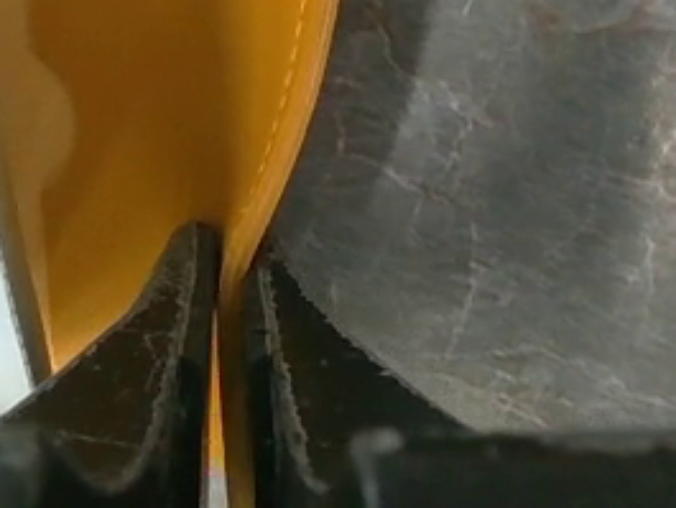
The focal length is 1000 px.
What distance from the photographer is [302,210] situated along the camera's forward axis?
15.2cm

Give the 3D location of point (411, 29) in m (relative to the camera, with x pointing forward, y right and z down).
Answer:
(0.140, 0.010, -0.032)

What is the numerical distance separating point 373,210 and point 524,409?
0.037 metres

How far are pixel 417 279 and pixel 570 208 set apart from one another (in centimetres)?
2.4

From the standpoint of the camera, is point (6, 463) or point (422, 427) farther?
point (422, 427)

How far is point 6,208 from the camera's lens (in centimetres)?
15.1

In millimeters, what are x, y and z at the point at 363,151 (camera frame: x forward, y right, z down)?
(147, 4, -15)

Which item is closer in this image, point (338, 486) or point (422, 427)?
point (338, 486)

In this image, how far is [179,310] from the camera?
0.109 metres

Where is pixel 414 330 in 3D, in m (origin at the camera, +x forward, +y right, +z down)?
(0.155, 0.011, 0.011)

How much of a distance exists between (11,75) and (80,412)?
0.080m

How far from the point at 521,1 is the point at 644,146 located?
26 mm

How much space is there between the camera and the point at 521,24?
0.449 feet

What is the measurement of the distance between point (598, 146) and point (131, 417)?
0.083 m

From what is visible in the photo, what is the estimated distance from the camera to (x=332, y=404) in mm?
86

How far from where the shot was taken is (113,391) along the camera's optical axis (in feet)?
0.287

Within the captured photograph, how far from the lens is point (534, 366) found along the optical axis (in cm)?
15.3

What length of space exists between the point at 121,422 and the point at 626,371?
0.091m

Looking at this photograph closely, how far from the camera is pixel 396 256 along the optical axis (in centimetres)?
15.1

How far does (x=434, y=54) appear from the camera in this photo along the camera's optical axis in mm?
140
